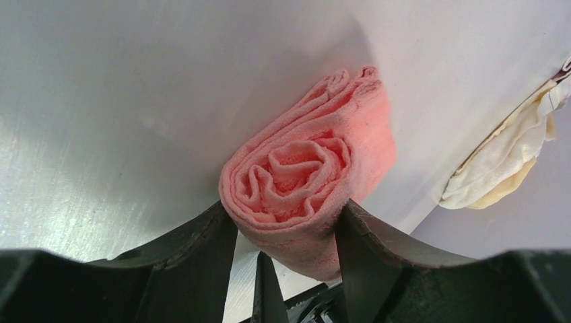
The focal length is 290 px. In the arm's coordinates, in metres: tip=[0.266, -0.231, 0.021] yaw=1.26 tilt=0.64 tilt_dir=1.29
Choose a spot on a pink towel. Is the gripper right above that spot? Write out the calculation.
Pink towel: pixel (316, 161)
Where the gripper would land: (283, 196)
Error right in the picture ≈ 0.009 m
Error up in the picture ≈ 0.033 m
Picture right, in the arm's axes = (cos(yaw), sin(yaw)) = (cos(1.26), sin(1.26)) = (0.306, 0.952)
Picture up, in the arm's axes = (-sin(yaw), cos(yaw)) = (-0.952, 0.306)
Move = error right * picture right + error up * picture up = 0.009 * (0.306, 0.952) + 0.033 * (-0.952, 0.306) = (-0.029, 0.019) m
Target = tip + move = (0.266, -0.231) + (-0.029, 0.019) = (0.237, -0.212) m
Length of the move = sqrt((-0.029)^2 + 0.019^2) = 0.035 m
Lined up (within 0.02 m)? 0.035 >= 0.02, so no
